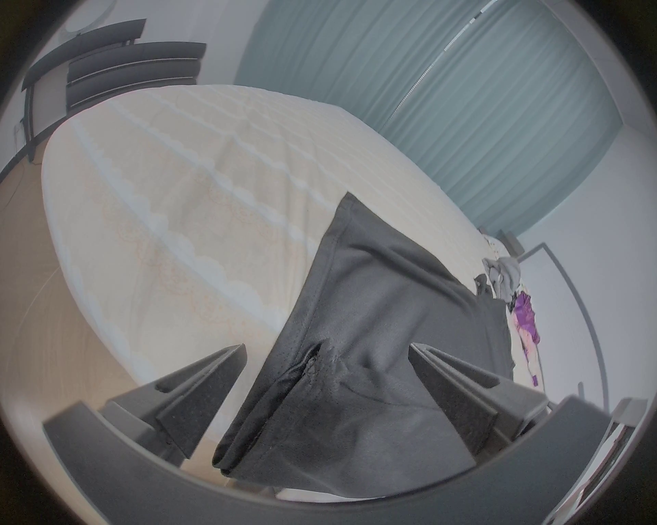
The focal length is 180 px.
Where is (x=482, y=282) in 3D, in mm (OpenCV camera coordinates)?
(392, 51, 360)

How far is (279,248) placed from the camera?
0.143 metres

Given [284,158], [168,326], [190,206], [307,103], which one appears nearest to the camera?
[168,326]

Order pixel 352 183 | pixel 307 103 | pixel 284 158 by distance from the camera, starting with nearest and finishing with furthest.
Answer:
pixel 284 158 < pixel 352 183 < pixel 307 103

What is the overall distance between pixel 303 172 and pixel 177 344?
0.230m

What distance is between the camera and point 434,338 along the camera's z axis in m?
0.178

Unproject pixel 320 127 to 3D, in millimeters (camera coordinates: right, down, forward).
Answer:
(-20, -359, 401)

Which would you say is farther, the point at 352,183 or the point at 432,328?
the point at 352,183

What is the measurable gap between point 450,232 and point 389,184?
26.6 centimetres

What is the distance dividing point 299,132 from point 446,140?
1479 millimetres

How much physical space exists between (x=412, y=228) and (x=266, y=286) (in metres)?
0.291

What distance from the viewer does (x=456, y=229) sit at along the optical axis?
0.565 metres

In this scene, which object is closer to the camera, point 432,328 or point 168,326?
point 168,326

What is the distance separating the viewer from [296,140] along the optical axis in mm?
276

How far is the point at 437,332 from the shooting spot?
186 mm

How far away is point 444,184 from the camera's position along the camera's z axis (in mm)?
1331

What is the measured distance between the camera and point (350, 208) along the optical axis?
219 millimetres

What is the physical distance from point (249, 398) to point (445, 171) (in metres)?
1.804

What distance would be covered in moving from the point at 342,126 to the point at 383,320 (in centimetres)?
66.7

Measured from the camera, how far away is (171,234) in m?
0.100

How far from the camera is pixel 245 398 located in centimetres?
8.1

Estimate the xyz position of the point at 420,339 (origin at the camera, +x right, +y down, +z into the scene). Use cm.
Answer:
(9.6, 8.1, 16.5)

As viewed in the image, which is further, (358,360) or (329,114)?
(329,114)
